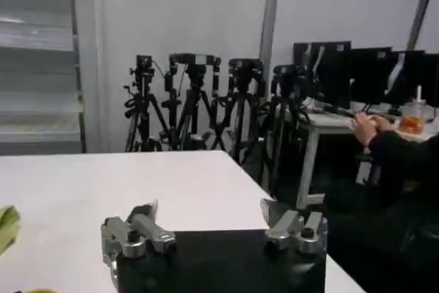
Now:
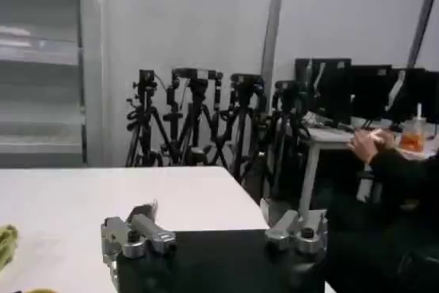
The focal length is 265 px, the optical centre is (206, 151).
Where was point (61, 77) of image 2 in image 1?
[56, 65]
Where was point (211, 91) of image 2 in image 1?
[209, 77]
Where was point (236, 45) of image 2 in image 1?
[234, 29]
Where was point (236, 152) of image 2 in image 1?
[235, 138]
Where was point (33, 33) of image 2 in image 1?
[25, 20]
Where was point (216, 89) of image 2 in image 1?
[214, 74]
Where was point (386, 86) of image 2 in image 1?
[386, 69]
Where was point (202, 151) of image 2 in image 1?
[201, 138]
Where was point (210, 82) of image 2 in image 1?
[208, 68]
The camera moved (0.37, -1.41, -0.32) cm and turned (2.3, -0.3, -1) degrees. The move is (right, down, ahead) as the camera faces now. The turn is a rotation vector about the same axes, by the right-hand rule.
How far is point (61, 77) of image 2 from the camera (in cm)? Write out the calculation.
Match in image 1: (56, 65)
Lens distortion: small
With the camera's turn undone = (56, 65) rotated by (-2.3, 0.3, 1) degrees = (61, 74)
Disparity in y = 74 - 77 = -3 px, too small to triangulate
Depth by eye ~ 137.7 cm
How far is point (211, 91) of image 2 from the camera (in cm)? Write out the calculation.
Match in image 1: (209, 77)
Lens distortion: small
With the camera's turn undone = (209, 77) rotated by (-2.3, 0.3, 1) degrees = (212, 88)
Disparity in y = 88 - 91 = -3 px, too small to triangulate
Depth by eye ~ 173.1 cm
